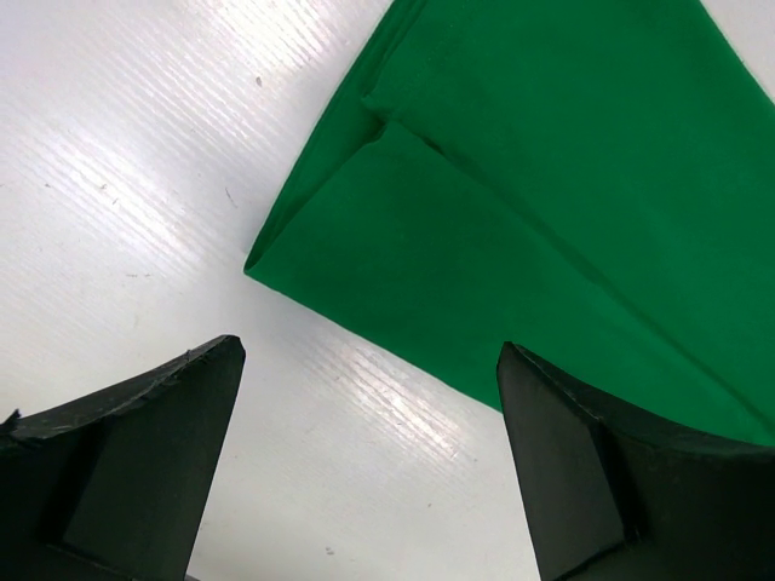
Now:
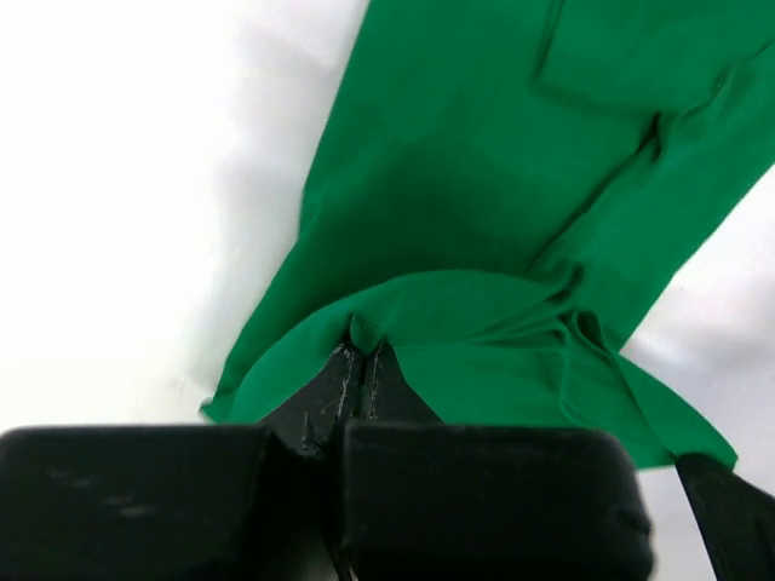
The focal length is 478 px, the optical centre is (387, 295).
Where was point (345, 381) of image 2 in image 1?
on the gripper
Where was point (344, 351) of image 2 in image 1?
on the gripper
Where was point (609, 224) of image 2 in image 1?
out of view
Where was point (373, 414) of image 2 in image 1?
on the gripper
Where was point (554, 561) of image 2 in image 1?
on the gripper
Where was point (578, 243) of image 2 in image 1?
out of view
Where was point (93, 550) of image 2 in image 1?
on the gripper
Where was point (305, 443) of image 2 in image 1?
on the gripper
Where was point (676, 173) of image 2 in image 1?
out of view
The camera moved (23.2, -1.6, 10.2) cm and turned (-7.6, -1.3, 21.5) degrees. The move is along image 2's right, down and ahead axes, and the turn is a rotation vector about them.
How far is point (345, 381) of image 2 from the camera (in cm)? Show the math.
Same point in image 1: it moves with the camera, so can't triangulate
Depth by eye ≈ 10.5 cm
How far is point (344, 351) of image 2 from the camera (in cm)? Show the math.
Same point in image 1: it moves with the camera, so can't triangulate
Depth by eye ≈ 13.0 cm
